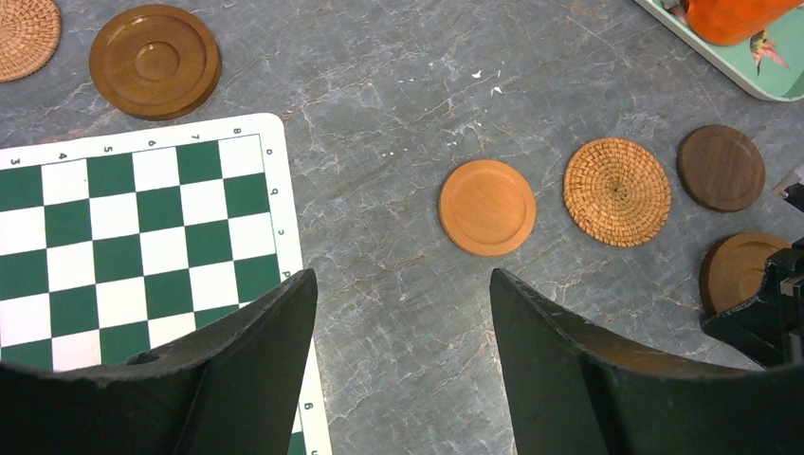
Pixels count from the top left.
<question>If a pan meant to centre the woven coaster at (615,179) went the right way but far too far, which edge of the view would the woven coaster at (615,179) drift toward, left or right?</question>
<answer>Left</answer>
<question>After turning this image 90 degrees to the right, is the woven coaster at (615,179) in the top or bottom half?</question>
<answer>Bottom</answer>
